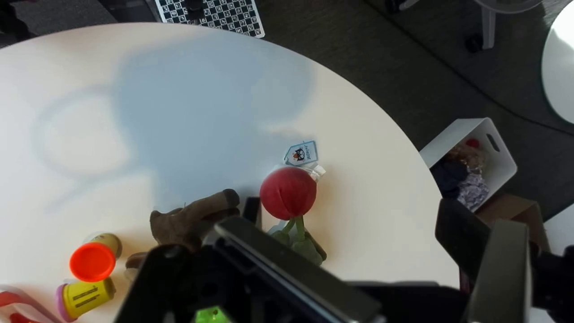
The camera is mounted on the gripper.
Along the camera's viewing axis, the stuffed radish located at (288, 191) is 17.0 inches out.
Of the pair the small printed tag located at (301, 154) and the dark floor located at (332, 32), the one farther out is the dark floor.
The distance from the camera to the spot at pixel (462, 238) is 5.5 inches.
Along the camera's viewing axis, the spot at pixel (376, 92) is 48.8 inches out.
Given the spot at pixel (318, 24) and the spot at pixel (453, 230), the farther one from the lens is the spot at pixel (318, 24).
